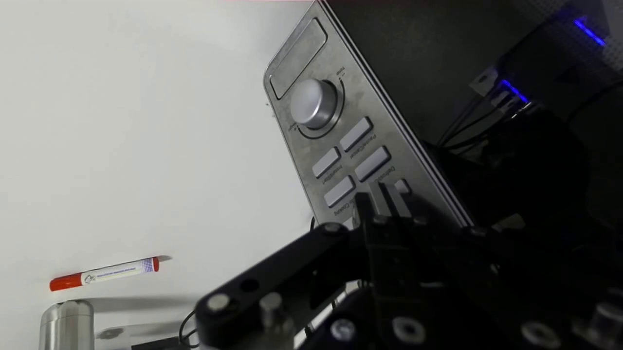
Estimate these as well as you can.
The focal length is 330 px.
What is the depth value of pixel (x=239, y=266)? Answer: 65.7 centimetres
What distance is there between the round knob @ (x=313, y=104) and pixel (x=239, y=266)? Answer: 52.2 centimetres
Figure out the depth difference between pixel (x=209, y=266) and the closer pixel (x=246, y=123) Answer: 27.2 centimetres
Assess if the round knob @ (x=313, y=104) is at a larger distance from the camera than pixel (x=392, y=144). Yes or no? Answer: yes
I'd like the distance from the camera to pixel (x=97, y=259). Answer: 46.0 centimetres
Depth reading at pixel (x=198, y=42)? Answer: 25.0 centimetres
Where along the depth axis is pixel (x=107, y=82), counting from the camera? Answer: 25.2 centimetres
